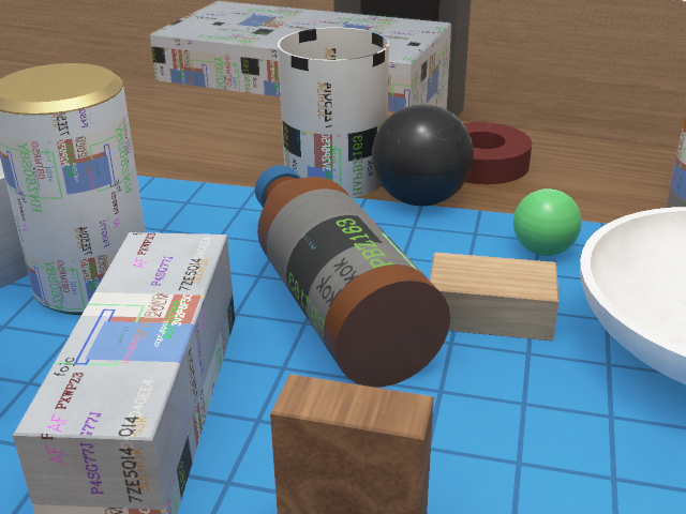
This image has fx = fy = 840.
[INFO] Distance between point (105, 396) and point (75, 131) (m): 0.15 metres
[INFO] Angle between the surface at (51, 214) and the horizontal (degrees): 90°
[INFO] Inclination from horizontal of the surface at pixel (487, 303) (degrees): 90°
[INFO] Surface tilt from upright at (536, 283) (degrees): 90°
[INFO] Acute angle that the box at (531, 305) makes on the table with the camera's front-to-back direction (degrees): 79°
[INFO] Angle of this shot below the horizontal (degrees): 31°
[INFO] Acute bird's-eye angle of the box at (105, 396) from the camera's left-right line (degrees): 86°
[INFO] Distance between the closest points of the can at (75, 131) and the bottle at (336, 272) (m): 0.06 metres
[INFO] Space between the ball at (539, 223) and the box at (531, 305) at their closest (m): 0.04 metres
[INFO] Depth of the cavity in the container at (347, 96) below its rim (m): 0.09 metres
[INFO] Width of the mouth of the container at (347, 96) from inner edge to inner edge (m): 0.07 metres
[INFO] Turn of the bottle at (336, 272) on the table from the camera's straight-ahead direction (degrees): 22°
